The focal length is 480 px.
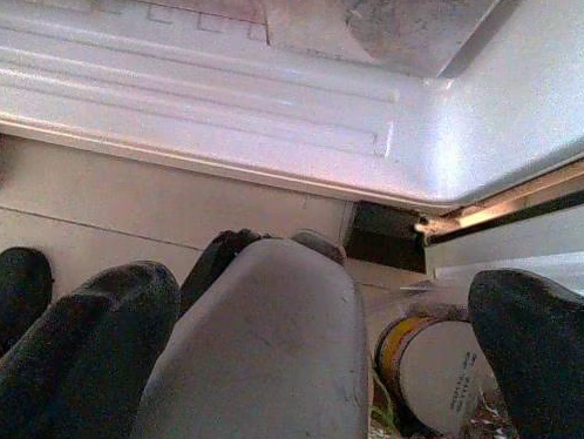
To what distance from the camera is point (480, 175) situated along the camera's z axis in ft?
1.290

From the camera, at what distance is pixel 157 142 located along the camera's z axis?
0.463 meters

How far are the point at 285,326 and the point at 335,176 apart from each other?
33.2 centimetres

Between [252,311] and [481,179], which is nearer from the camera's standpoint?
[252,311]

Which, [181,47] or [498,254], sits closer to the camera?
[498,254]

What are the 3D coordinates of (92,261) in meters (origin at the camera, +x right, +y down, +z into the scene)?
(-0.241, 0.050, 0.566)

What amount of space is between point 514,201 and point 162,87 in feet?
1.084

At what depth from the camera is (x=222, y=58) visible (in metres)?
0.455

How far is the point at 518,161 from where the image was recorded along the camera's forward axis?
32.1 centimetres

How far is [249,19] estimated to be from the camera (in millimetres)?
423

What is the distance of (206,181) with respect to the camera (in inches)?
21.33

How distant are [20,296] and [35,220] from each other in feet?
0.314

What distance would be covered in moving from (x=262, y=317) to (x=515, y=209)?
0.981 ft

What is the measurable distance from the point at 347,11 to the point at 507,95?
0.136 m

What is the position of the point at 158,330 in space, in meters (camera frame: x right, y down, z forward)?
(-0.026, 0.022, 0.092)

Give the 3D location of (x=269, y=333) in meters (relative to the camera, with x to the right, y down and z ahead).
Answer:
(-0.006, 0.031, 0.129)

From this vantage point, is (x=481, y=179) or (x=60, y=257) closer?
(x=481, y=179)

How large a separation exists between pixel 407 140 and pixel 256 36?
0.572 feet

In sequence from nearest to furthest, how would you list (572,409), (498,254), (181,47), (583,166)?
(572,409) < (583,166) < (498,254) < (181,47)

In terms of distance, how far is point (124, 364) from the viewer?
0.078 metres

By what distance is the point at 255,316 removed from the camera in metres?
0.134

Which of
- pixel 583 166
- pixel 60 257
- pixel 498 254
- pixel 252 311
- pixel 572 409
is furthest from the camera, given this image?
pixel 60 257

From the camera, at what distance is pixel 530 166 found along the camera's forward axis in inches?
12.13
